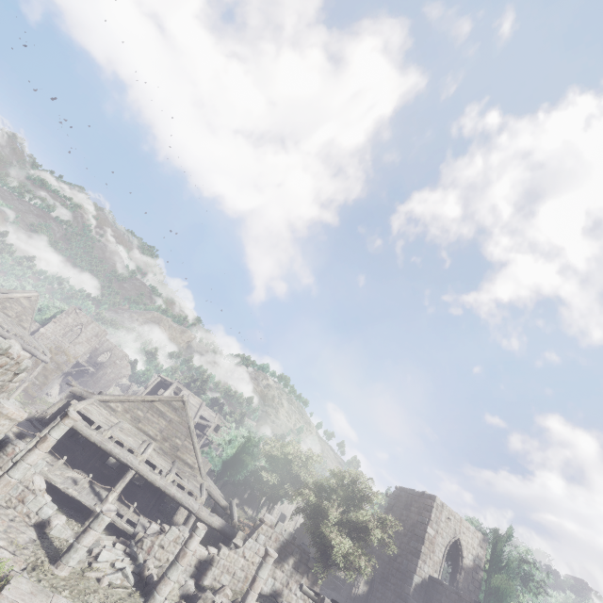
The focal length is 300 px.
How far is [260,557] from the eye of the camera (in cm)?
1541

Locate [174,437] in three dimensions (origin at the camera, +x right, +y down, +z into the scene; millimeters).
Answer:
(-8124, 8728, 19328)

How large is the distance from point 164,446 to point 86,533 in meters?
8.06

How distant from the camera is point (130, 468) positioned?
15.9m

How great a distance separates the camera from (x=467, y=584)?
21.3 meters

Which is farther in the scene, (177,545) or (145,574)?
(177,545)

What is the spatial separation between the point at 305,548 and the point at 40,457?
1369 cm

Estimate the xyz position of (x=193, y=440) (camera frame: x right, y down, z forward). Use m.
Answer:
(-7.02, 9.04, 19.61)

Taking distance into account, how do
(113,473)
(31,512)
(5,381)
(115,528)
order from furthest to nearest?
(113,473), (115,528), (31,512), (5,381)

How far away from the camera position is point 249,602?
12414 mm

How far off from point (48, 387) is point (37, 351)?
585 inches

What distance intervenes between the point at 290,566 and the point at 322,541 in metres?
2.17

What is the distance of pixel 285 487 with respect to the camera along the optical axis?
91.4 feet

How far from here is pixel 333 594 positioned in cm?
2355

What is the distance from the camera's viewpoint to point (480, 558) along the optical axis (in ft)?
73.5

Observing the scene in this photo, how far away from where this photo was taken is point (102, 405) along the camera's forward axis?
59.7 ft

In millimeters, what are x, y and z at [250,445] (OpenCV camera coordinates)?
(-5200, 14550, 30531)

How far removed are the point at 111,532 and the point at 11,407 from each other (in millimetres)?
13697

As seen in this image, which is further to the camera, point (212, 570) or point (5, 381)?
point (212, 570)

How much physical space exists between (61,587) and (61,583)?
0.20m

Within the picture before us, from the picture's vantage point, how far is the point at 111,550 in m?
12.2

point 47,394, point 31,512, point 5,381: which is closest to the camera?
point 5,381

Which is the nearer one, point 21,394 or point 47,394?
point 21,394
